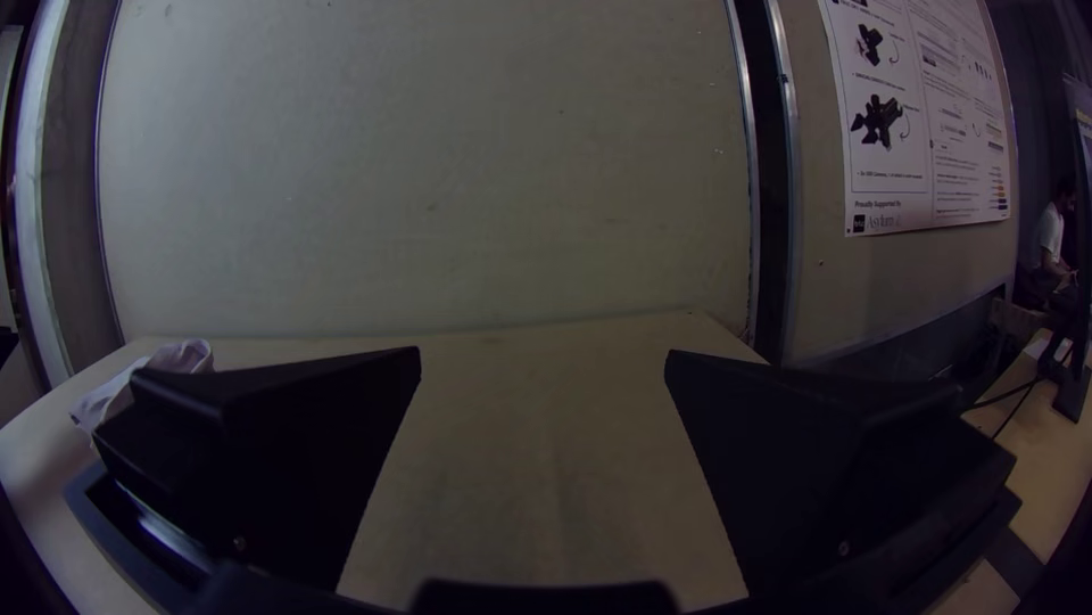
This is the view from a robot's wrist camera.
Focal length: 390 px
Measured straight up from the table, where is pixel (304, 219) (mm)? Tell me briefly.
It's 187 millimeters up.
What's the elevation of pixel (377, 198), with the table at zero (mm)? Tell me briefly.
Its height is 203 millimeters.
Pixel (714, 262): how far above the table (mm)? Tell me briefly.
It's 64 millimeters up.
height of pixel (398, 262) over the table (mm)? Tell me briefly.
Its height is 104 millimeters.
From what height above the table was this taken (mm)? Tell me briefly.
It's 206 millimeters up.
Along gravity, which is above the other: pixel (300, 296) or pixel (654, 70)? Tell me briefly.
It's pixel (654, 70).
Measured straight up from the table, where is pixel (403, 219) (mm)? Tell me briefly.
Its height is 167 millimeters.
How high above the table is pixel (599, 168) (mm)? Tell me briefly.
It's 216 millimeters up.
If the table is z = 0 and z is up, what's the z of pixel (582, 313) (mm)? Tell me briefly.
It's 0 millimeters up.
